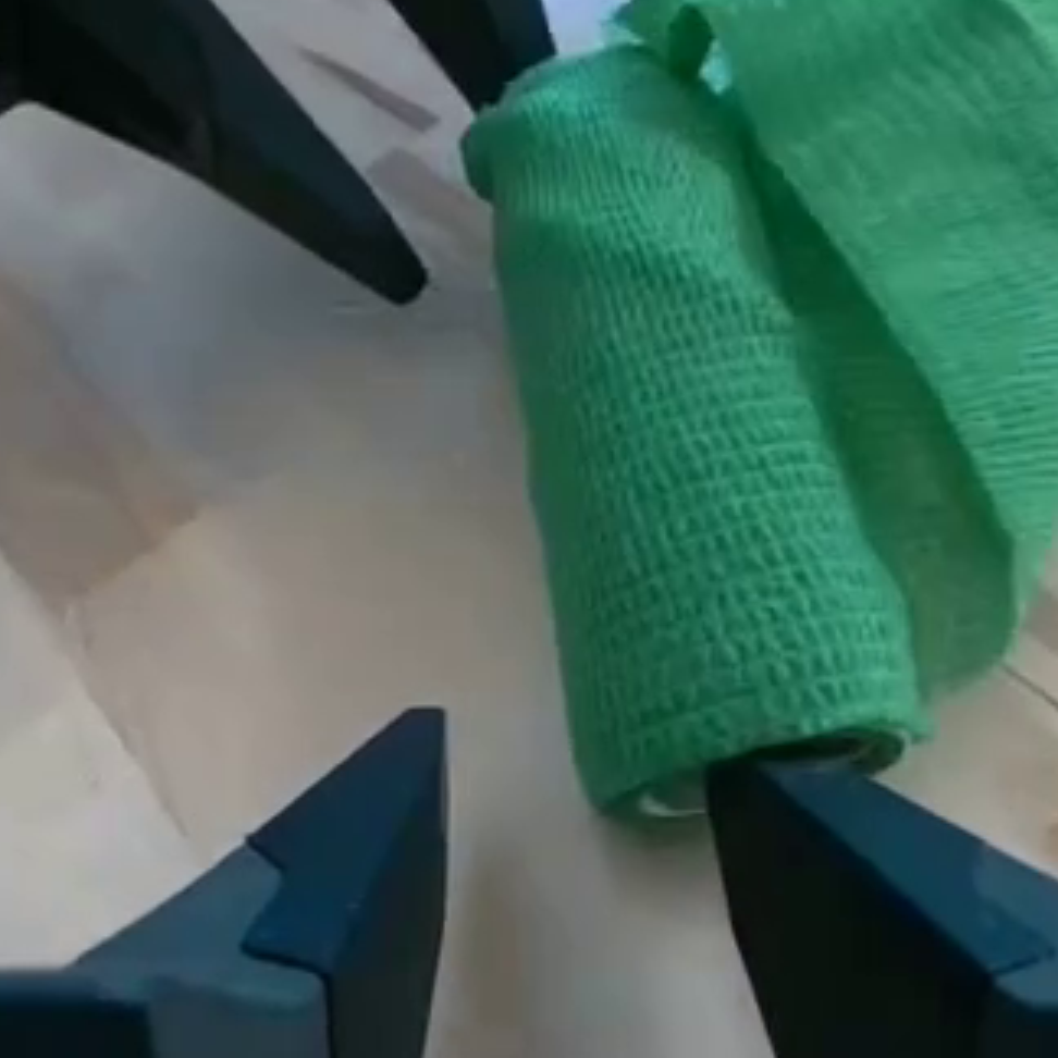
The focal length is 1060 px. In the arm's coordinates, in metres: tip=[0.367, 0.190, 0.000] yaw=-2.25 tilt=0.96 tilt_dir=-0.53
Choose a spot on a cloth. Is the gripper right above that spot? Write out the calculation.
Cloth: at (850, 197)
Spot straight below the gripper: (589, 750)
Gap right in the picture ≈ 0.032 m
Gap up in the picture ≈ 0.049 m
Picture right, in the arm's axes = (cos(yaw), sin(yaw)) = (cos(-2.25), sin(-2.25)) = (-0.628, -0.778)
Picture up, in the arm's axes = (-sin(yaw), cos(yaw)) = (0.778, -0.628)
Move = gap right × picture right + gap up × picture up = 0.032 × (-0.628, -0.778) + 0.049 × (0.778, -0.628) = (0.018, -0.056) m
Goal = tip + move = (0.367, 0.190) + (0.018, -0.056) = (0.385, 0.134) m
Distance to move = √(0.018² + (-0.056)²) = 0.059 m
Lined up (within 0.02 m)? 0.059 ≥ 0.02, so no
